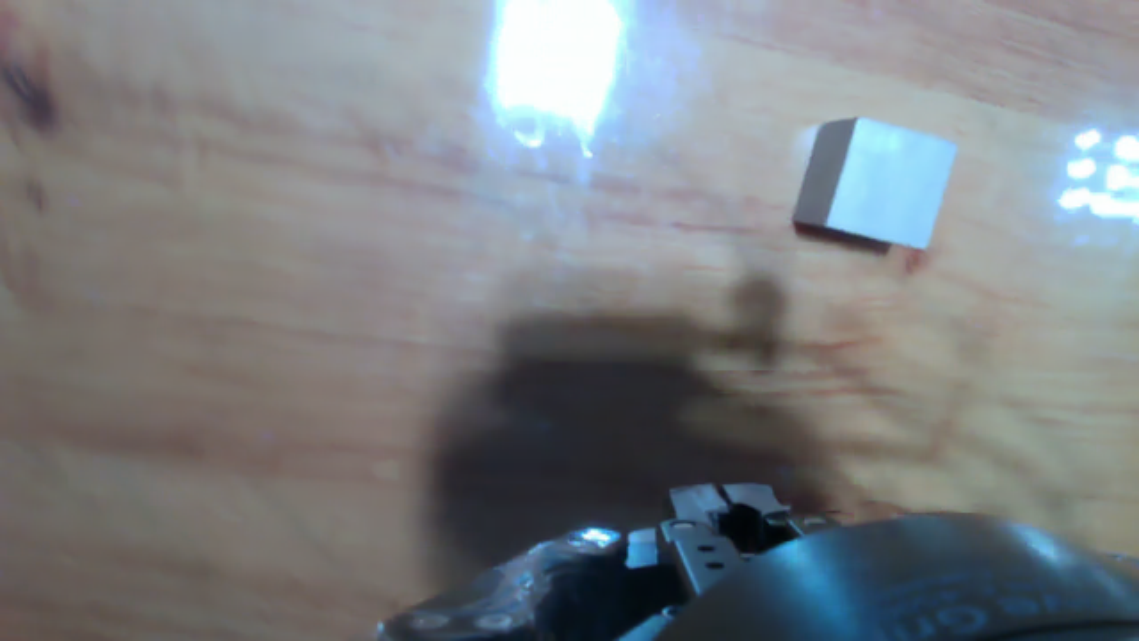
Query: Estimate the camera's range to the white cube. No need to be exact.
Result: 364 mm
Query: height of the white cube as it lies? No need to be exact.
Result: 49 mm
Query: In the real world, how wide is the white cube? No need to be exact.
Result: 63 mm
